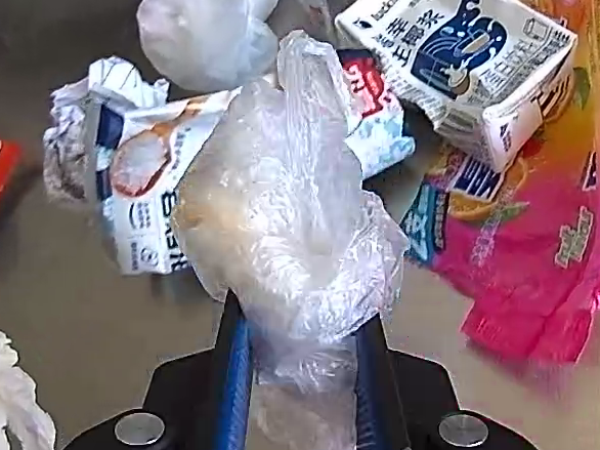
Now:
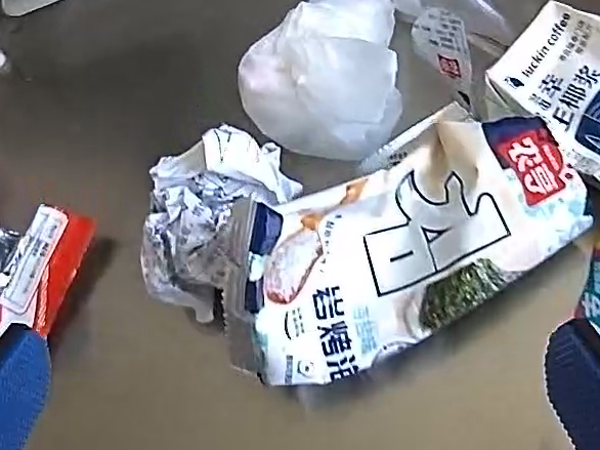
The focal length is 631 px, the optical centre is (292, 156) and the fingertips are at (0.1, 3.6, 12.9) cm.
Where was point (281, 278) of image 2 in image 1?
[128, 174]
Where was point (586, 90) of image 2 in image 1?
[425, 30]
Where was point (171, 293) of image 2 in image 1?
[64, 199]
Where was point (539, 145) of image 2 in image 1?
[363, 71]
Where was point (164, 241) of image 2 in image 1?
[56, 150]
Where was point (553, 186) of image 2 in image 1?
[371, 107]
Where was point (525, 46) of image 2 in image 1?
out of view
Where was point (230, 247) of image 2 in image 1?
[87, 144]
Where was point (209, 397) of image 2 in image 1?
[93, 289]
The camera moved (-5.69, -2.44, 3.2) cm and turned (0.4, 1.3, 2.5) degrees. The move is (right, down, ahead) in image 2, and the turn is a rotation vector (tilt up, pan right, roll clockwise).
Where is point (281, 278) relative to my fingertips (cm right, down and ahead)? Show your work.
Same point in image 1: (128, 174)
Lens distortion: small
With the camera's turn undone = (128, 174) rotated by (-0.4, -1.3, -2.5) degrees = (114, 186)
Disparity in x = 114 - 281 = -167 px
Pixels from centre = 114 - 292 = -178 px
Depth = (focal length · move right - pixels from centre · move ahead) / disparity = (631 · (-5.69) - (-178) · 3.2) / (-167) = (-3590.39 - (-569.6)) / (-167) = -3020.79 / (-167) = 18.1 cm
Right of the camera = (x - centre x) · depth / focal length = (281 - 292) · 18.1 / 631 = -0.3 cm
Down from the camera = (y - centre y) · depth / focal length = (278 - 156) · 18.1 / 631 = 3.5 cm
From the fingertips = (right, down, depth) - fingertips = (-0.3, 3.5, 18.1) - (0.1, 3.6, 12.9) = (-0.4, -0.1, 5.2) cm
Between the fingers? no
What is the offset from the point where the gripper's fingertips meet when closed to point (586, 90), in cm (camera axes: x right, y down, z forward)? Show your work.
Same point in image 1: (425, 30)
Lens distortion: too large to triangulate
Estimated depth ≈ 19.5 cm
Right of the camera ≈ 9.9 cm
Down from the camera ≈ -2.2 cm
From the fingertips = (right, down, depth) - fingertips = (9.9, -2.2, 19.5) - (0.1, 3.6, 12.9) = (9.8, -5.8, 6.6) cm
Between the fingers? no
